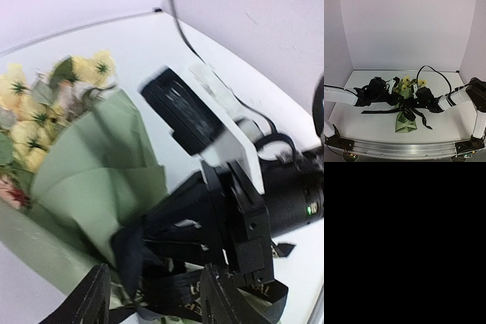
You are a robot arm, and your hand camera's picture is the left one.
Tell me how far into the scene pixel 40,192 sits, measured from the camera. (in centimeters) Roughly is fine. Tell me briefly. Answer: Relative to the camera, pixel 40,192 sits at a depth of 19cm.
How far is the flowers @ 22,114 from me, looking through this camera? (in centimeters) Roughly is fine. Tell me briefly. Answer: The range from the camera to the flowers @ 22,114 is 24cm.
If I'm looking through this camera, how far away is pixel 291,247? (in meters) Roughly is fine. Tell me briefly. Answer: The depth of pixel 291,247 is 0.29m.
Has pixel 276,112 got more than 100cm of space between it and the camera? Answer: nope
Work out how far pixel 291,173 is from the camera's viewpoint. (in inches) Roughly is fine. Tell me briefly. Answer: In this image, the depth of pixel 291,173 is roughly 6in.
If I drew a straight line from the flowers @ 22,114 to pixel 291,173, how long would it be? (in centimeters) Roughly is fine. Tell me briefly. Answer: The direct distance between the flowers @ 22,114 and pixel 291,173 works out to 29cm.
